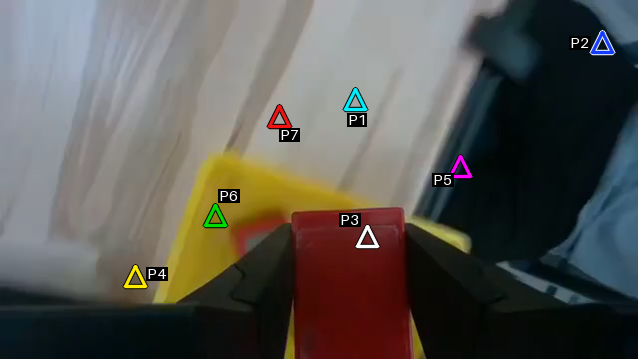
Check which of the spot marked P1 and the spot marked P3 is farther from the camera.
the spot marked P1

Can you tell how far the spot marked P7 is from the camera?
212 mm

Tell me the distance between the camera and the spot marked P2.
601 mm

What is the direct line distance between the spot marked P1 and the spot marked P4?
184 mm

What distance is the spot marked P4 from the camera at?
198 mm

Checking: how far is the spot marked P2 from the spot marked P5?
593 mm

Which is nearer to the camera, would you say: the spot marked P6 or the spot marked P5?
the spot marked P6

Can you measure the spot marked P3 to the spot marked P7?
139 mm

